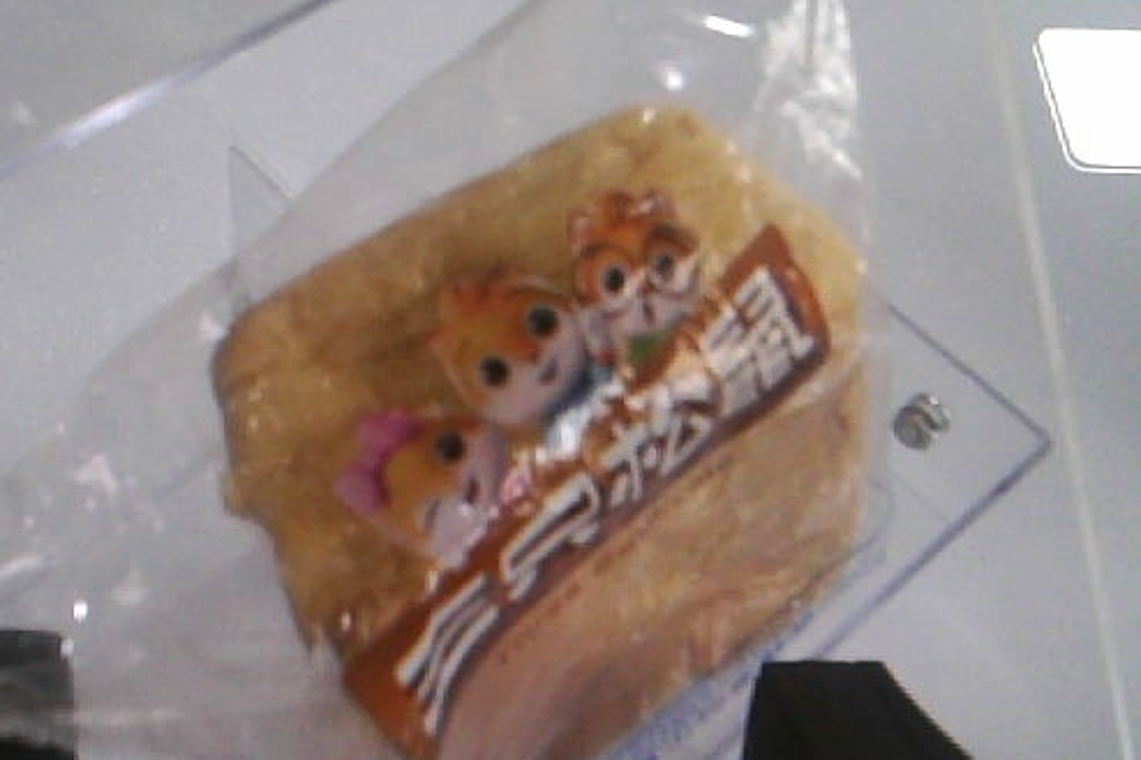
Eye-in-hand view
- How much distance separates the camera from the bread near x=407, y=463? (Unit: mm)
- 112 millimetres from the camera.
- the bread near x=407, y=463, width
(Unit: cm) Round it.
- Just about 8 centimetres.
